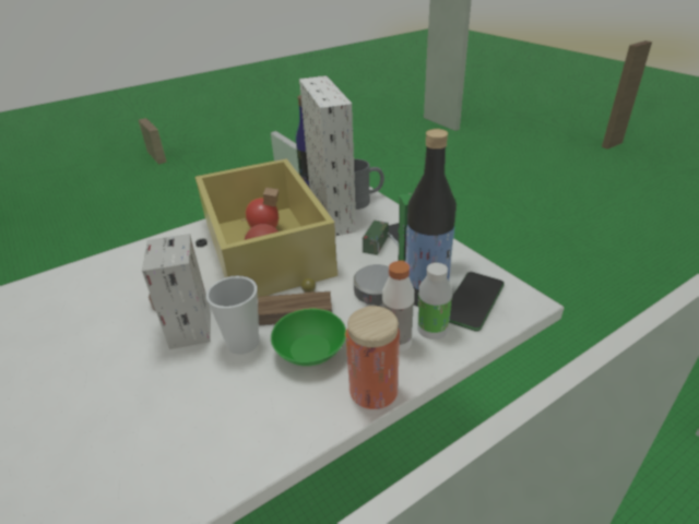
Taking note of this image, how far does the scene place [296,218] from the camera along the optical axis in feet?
3.661

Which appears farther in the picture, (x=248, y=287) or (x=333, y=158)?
(x=333, y=158)

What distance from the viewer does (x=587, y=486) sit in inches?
26.95

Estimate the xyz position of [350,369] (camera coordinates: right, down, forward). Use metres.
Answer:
(0.001, 0.145, 0.668)

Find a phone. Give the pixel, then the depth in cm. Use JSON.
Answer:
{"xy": [474, 300], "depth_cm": 86.1}

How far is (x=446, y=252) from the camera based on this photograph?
80.0cm

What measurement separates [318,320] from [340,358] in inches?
3.07

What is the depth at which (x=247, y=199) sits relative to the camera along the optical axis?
1108 millimetres

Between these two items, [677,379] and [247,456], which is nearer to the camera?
[247,456]

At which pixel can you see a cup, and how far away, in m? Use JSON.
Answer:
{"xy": [236, 318], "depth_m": 0.735}

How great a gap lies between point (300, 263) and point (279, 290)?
0.067 meters

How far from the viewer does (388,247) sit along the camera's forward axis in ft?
3.343

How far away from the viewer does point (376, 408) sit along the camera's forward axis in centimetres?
68.6

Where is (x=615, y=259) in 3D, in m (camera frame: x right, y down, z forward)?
(1.178, -0.012, 2.204)

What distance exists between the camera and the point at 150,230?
2.556 m

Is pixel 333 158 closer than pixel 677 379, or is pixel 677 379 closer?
pixel 677 379

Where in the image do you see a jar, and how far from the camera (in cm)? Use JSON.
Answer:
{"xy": [372, 357], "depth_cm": 62.6}

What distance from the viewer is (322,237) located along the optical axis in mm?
884

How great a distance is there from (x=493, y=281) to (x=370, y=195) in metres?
0.412

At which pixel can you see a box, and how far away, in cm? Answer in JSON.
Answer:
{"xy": [177, 290], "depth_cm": 74.4}

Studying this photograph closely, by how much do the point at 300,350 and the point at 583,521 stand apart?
52.8cm
